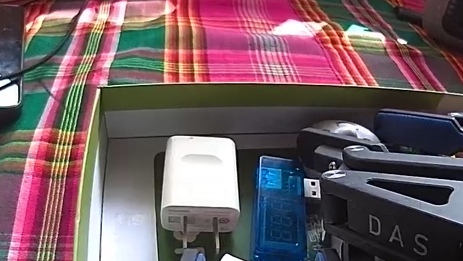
the white charger near (199, 196) real width (inches): 1.2
estimated depth of the white charger near (199, 196) (inches): 5.9
